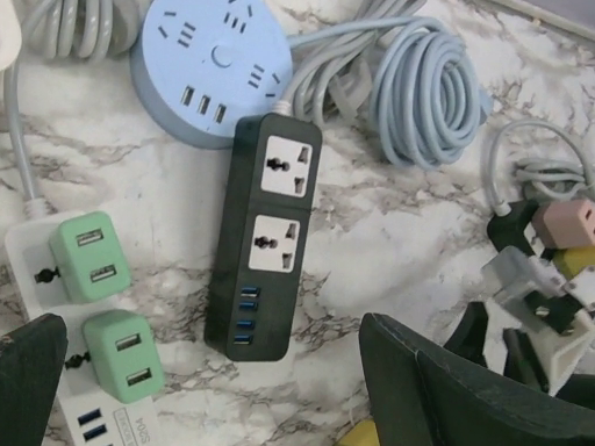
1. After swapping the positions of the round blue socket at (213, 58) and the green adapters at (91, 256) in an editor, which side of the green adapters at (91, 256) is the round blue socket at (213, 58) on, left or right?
left
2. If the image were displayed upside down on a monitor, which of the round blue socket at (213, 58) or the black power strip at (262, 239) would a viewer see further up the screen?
the black power strip
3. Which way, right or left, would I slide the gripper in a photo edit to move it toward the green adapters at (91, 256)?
left
